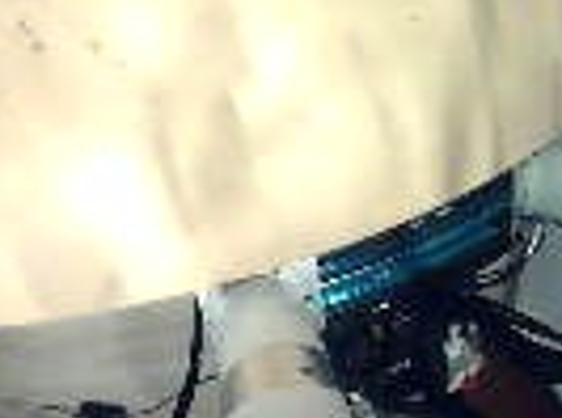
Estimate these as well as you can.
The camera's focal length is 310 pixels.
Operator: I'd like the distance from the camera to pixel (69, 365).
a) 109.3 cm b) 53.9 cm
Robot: a
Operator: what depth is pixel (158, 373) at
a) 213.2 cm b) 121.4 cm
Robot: b
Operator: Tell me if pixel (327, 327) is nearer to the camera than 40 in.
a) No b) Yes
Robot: b
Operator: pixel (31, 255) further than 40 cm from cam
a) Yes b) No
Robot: b
